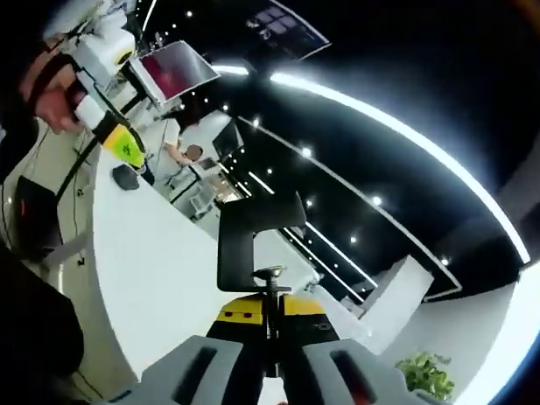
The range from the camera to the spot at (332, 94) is 1.81 metres.
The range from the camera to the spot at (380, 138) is 2.12 metres.
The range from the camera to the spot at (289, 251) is 0.94 metres.
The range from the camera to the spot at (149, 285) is 0.19 metres.
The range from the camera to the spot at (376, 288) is 2.84 metres.
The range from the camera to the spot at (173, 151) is 1.48 metres.
